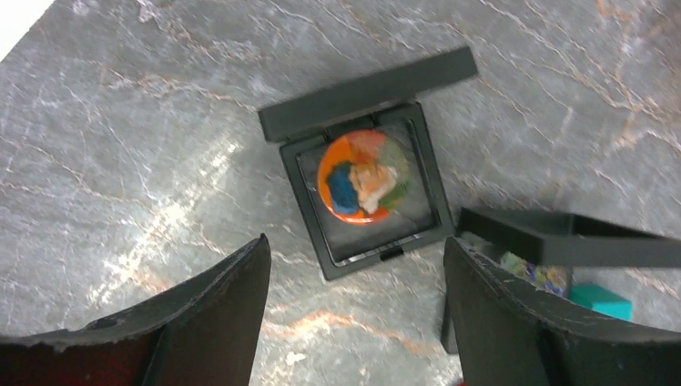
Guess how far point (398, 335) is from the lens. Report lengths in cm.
It's roughly 21.1 cm from the lens.
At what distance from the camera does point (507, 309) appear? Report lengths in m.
Depth: 0.084 m.
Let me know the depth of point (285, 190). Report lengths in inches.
Around 7.5 in.
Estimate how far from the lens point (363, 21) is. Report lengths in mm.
Point (363, 21) sits about 184 mm away.
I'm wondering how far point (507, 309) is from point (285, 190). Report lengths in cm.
Best guess: 12.8 cm.
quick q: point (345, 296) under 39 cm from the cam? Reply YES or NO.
YES
